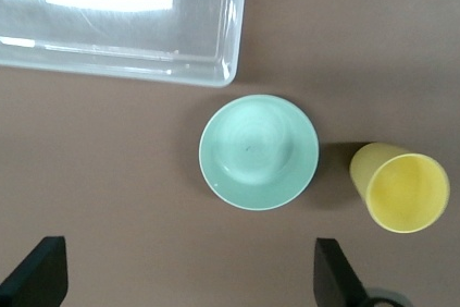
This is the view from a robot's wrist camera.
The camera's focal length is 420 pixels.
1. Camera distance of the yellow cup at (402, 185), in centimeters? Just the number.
45.4
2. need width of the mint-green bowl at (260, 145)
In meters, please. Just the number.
0.123
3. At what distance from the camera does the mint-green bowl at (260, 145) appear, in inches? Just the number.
18.5
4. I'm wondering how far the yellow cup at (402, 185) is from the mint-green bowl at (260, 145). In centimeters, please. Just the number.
15.9
